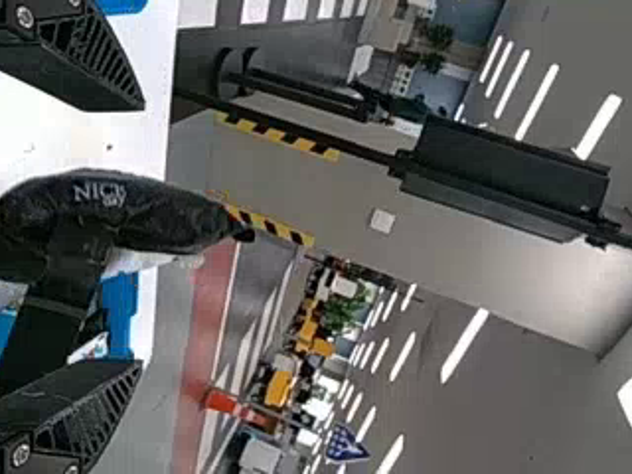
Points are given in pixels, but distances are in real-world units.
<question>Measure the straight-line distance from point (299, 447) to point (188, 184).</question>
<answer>about 654 centimeters</answer>
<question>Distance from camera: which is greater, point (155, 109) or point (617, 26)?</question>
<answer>point (617, 26)</answer>
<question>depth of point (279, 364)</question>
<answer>about 863 centimeters</answer>
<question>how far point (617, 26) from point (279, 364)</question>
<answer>about 739 centimeters</answer>
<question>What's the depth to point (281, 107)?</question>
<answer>about 278 centimeters</answer>
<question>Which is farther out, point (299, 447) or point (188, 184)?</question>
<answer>point (299, 447)</answer>
